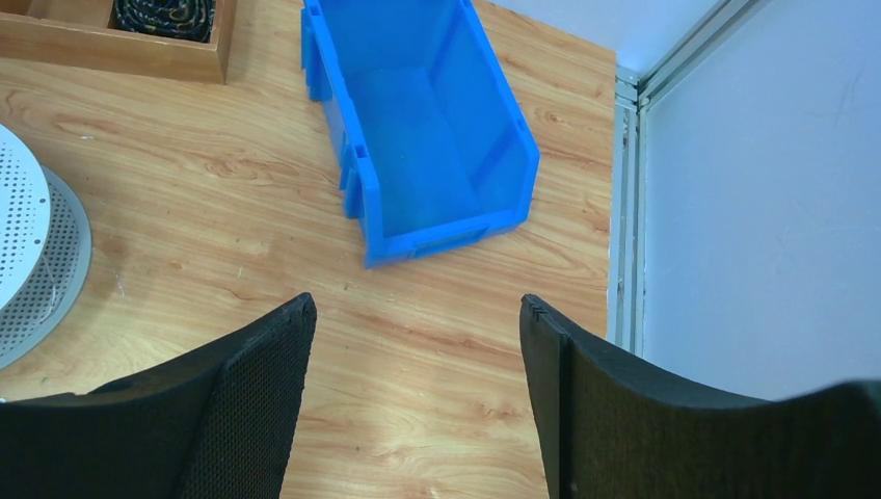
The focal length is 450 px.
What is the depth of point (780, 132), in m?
0.427
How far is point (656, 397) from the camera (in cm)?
6.6
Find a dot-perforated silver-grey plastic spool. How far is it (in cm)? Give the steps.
Position in the image: (31, 314)
Edge pixels: (24, 354), (74, 194)
Span in pixels = √((74 - 24)² + (354 - 194)²) = 168 px
Physical span ≈ 13.0 cm
Depth = focal length × physical span / span in pixels = 450 × 13.0 / 168 = 34.8 cm
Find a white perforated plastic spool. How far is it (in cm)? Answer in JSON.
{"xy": [26, 212], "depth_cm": 29.8}
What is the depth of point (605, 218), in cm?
51.5
